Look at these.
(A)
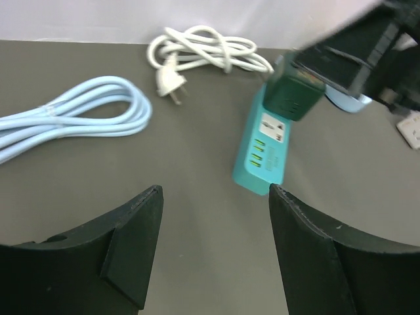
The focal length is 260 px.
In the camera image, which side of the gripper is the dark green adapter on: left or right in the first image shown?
right
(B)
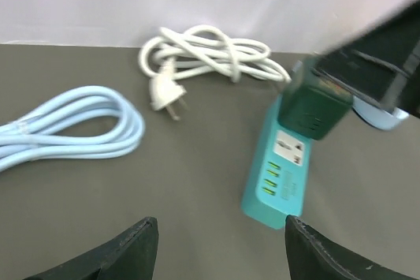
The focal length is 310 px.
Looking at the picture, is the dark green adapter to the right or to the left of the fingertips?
right
